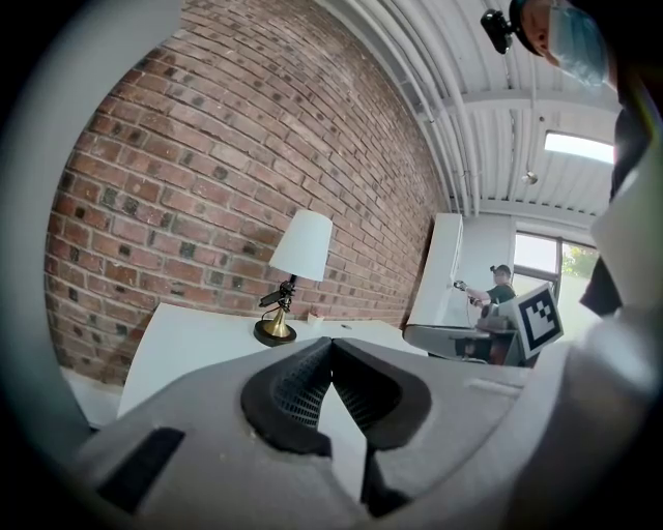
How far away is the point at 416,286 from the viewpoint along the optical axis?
5.227ft

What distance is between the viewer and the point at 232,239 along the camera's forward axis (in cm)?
42.1

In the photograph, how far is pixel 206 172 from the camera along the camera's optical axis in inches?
13.04

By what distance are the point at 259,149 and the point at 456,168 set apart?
212.1cm

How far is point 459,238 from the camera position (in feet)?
4.517

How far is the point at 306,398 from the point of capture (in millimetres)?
74

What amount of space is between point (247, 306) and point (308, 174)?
52.4 cm

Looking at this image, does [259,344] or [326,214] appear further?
[326,214]

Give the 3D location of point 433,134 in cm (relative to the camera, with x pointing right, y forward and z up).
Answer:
(110.3, 122.9, 138.6)

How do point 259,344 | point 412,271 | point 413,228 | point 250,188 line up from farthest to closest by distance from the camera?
point 412,271
point 413,228
point 250,188
point 259,344

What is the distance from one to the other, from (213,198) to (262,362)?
0.477m

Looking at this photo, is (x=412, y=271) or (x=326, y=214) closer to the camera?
(x=326, y=214)

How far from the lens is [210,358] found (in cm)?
24.4

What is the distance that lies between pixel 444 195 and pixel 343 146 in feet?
7.151

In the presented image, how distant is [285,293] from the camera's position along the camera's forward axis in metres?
0.428

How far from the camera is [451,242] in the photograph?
1341 millimetres

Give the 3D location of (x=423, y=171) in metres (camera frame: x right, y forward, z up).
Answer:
(0.884, 1.262, 0.876)

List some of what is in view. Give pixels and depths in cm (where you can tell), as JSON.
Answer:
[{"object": "lamp", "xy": [297, 264], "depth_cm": 37.7}, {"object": "person", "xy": [499, 293]}]
